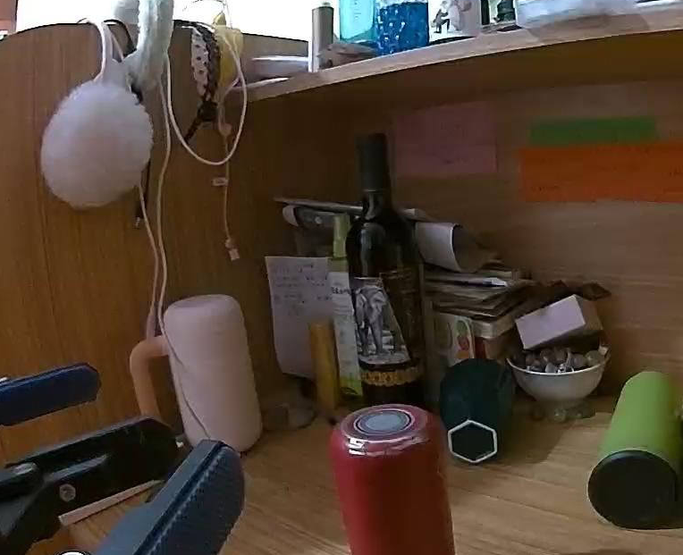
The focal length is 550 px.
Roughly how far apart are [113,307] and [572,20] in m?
0.495

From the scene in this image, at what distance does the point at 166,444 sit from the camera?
0.524 ft

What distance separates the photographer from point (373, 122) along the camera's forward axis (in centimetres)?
75.2

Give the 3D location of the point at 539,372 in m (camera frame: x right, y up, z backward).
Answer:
(0.199, -0.097, -0.530)

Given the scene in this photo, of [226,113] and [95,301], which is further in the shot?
[226,113]

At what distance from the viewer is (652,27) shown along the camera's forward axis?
292mm

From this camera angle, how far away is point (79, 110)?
0.453 m

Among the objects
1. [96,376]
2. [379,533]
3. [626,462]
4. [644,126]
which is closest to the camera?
[96,376]

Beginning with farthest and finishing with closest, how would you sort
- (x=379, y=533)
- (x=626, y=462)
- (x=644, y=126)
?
(x=644, y=126)
(x=626, y=462)
(x=379, y=533)

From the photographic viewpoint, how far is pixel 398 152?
0.733m

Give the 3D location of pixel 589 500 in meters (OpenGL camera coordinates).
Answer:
(0.189, -0.178, -0.377)

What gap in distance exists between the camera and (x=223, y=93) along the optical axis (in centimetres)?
57.4

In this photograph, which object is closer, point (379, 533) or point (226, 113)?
point (379, 533)

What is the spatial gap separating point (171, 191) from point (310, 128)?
0.227 metres

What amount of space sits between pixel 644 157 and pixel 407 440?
16.82 inches

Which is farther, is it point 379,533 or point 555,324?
point 555,324

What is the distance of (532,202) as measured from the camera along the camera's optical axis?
612mm

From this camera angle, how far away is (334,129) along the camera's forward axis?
75.3 centimetres

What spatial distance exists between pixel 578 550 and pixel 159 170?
0.524 m

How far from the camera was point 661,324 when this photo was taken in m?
0.528

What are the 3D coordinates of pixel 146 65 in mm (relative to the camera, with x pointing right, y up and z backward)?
(-206, 209, -505)

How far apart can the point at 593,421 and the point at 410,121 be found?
17.37 inches

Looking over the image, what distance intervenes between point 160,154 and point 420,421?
419 mm
